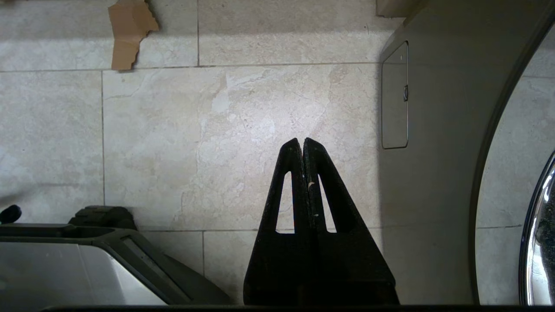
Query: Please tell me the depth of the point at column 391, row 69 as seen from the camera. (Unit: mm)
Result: 479 millimetres
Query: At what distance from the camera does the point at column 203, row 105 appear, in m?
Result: 0.568 metres
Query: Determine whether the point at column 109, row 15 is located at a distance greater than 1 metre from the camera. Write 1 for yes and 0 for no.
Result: 0
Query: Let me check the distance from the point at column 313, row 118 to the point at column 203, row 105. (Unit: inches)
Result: 8.8 inches
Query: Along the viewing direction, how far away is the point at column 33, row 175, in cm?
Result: 57.3 centimetres
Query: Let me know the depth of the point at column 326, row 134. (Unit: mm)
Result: 566 millimetres
